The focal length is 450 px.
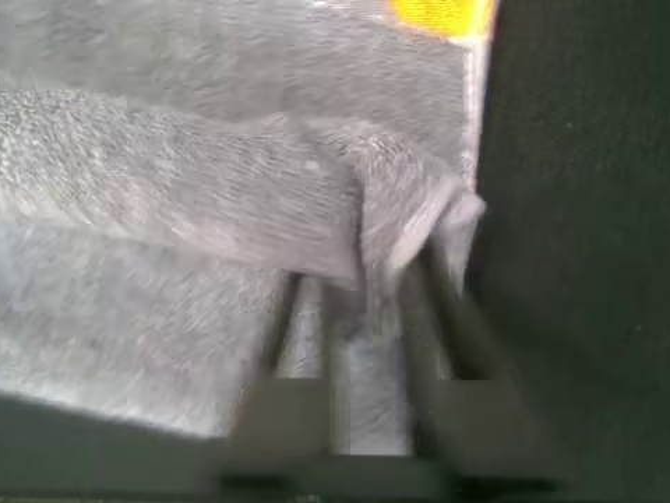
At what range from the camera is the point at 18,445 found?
16.6 centimetres

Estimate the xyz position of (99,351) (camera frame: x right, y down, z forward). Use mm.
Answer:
(-85, 36, 161)

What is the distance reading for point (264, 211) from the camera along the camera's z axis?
0.15 meters

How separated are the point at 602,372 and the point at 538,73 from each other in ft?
0.37

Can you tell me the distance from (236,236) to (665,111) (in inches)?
6.20

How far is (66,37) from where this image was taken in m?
0.15

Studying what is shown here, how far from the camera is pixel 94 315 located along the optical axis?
6.29 inches

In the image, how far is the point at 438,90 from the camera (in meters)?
0.15

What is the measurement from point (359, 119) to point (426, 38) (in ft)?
0.12

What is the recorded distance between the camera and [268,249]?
15.3 cm

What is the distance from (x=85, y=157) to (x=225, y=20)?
6.7cm

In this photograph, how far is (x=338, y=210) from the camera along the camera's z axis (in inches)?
5.83

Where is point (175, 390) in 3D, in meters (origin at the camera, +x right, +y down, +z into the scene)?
(-0.058, 0.050, 0.162)

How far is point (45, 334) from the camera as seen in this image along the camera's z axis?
16.1cm

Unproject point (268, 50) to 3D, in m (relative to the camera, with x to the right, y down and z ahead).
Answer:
(-0.022, -0.068, 0.153)

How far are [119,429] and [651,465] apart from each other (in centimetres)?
20.2

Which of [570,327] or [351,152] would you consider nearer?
[351,152]

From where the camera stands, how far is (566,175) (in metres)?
0.17

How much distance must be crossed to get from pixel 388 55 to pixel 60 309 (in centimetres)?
14.5
